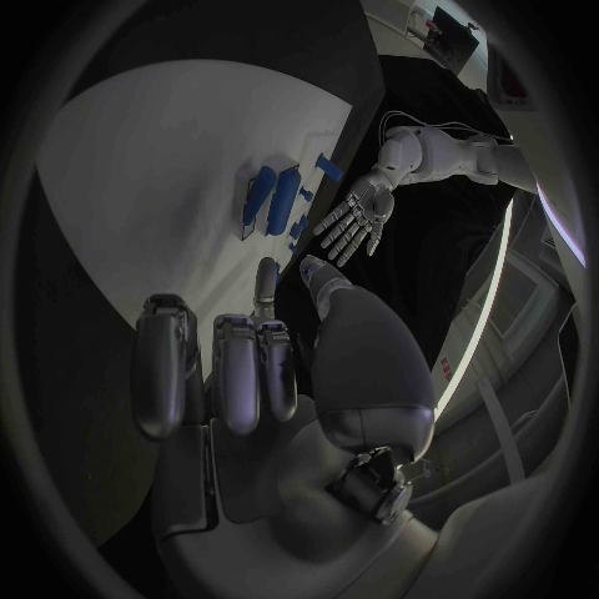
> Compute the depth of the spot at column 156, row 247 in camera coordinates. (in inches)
3.3 in.
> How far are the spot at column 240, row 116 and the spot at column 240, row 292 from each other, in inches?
8.8 in.
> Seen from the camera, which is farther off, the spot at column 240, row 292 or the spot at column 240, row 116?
The spot at column 240, row 292.
